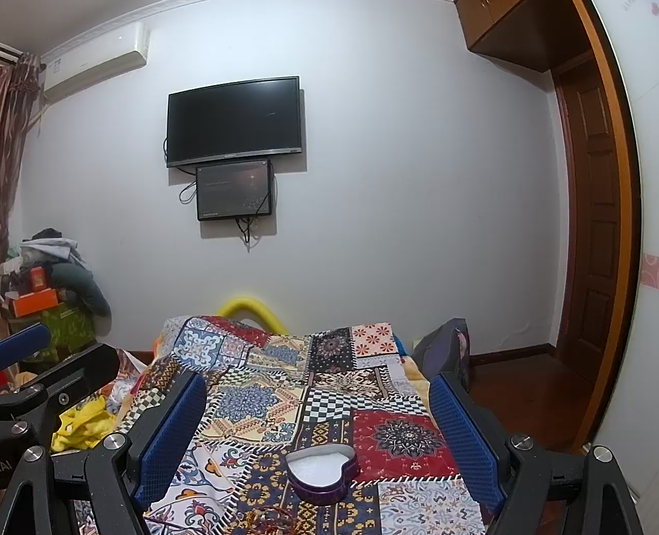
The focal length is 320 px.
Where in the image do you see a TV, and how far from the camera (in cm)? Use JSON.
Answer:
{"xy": [234, 121], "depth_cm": 145.3}

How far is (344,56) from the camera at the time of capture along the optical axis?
150.1 centimetres

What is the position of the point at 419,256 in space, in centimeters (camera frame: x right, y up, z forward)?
(49.3, 6.5, 168.7)

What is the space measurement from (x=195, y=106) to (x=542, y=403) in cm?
246.8

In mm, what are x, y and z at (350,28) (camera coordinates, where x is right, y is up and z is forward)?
(141, 1411, 1474)

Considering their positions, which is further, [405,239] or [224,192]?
[405,239]

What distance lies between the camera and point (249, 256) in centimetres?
163.0

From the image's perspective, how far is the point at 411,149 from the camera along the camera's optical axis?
1602mm

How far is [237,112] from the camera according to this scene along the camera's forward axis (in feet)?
4.750

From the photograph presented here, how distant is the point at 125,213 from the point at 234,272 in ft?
2.493

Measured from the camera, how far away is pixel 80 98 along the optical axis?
1389mm

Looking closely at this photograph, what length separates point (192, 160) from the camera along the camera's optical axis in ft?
4.804

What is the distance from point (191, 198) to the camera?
156.5 cm

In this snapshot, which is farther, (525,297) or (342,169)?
(525,297)

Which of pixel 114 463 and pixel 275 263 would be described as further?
pixel 275 263

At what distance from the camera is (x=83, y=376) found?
9.4 cm

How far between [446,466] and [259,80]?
1737 millimetres

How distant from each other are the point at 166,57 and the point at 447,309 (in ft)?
7.459
